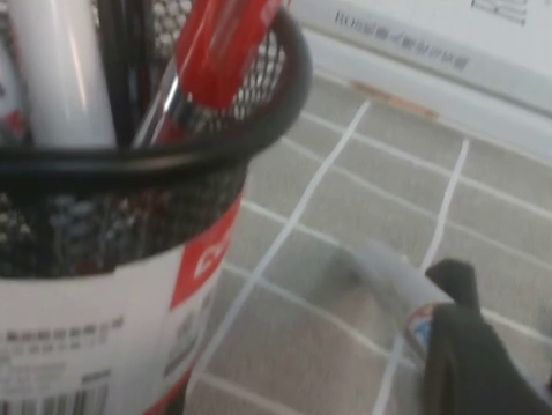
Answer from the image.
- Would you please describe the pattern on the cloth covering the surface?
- The cloth has a grid pattern of pale lines.
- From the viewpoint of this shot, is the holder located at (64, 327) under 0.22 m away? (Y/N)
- Y
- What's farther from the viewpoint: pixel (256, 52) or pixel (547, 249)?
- Pixel (547, 249)
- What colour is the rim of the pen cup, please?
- The rim of the pen cup is black.
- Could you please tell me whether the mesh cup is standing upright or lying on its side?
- The mesh cup is standing upright.
